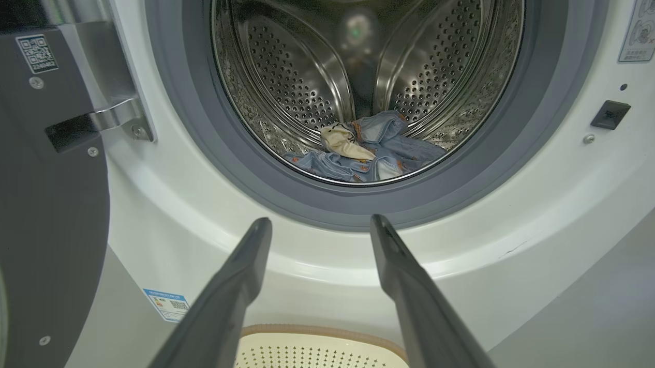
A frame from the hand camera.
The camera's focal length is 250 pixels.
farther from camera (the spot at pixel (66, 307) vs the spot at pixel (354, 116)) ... The spot at pixel (354, 116)
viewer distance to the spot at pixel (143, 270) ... 0.299 metres
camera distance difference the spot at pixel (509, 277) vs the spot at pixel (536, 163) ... 0.070 metres
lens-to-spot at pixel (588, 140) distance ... 0.188 metres
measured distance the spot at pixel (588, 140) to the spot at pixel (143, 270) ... 0.463 metres
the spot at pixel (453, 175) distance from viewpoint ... 0.240 metres
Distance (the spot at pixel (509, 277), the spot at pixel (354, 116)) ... 0.355 metres
